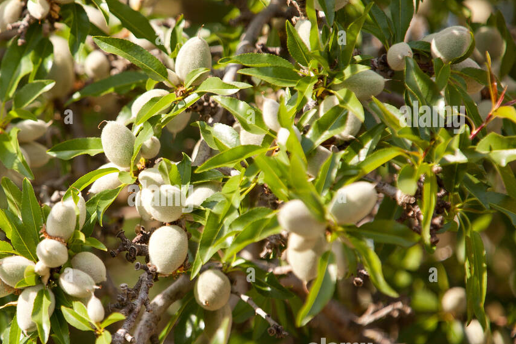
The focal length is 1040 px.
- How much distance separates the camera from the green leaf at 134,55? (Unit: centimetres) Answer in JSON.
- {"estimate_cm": 65.5}
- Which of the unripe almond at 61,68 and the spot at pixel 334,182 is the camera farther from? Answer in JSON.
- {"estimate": "unripe almond at 61,68"}
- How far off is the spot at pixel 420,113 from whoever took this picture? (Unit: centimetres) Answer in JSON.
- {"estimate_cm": 60.4}
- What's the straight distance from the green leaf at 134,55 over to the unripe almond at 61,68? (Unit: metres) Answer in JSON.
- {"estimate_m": 0.152}
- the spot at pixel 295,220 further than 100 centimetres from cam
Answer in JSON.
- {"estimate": false}
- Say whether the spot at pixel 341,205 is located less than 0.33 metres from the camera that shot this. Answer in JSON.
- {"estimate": false}
